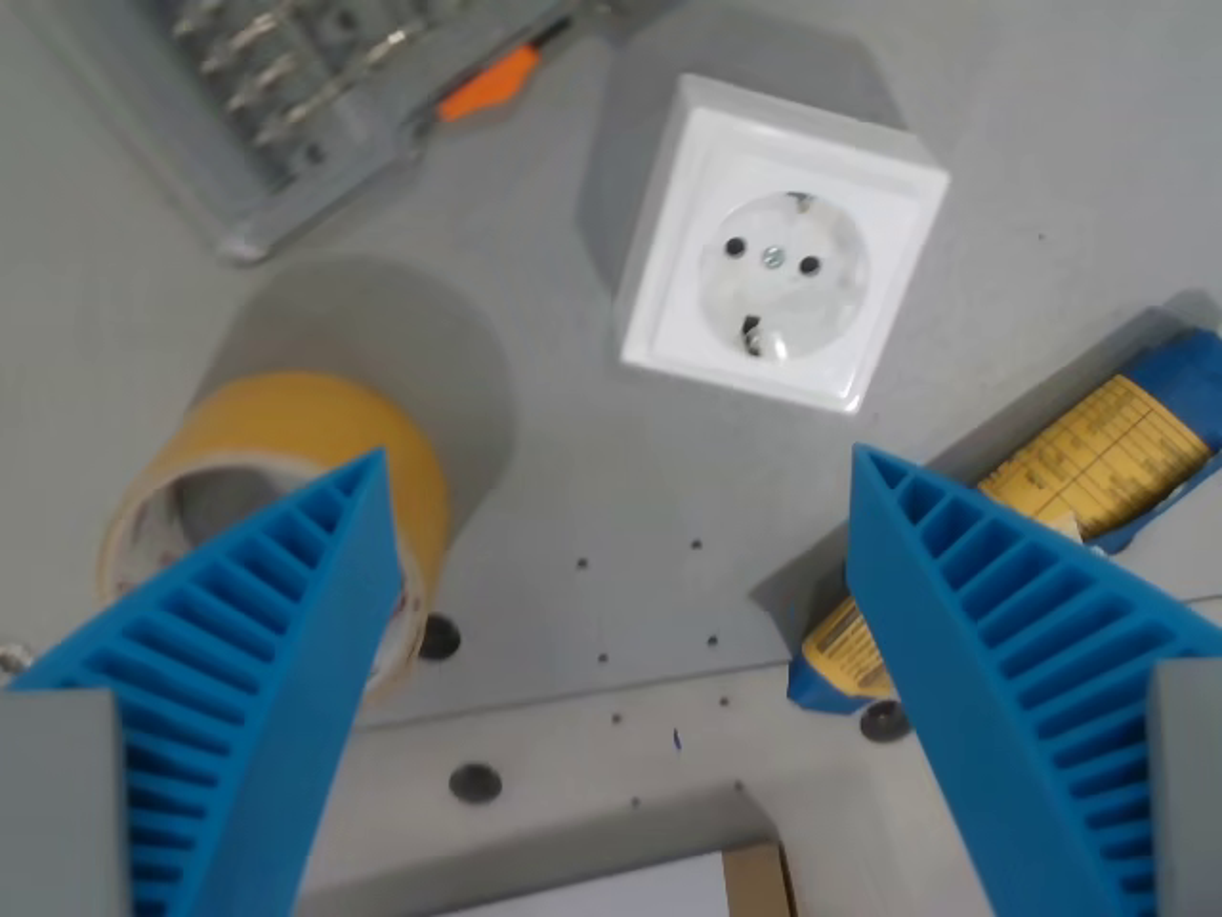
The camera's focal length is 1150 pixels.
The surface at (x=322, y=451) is 0.044 m above the tabletop.
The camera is 0.308 m above the tabletop.
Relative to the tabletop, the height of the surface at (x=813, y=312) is 0.041 m.
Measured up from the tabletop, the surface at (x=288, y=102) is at 0.015 m.
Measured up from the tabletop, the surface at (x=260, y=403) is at 0.023 m.
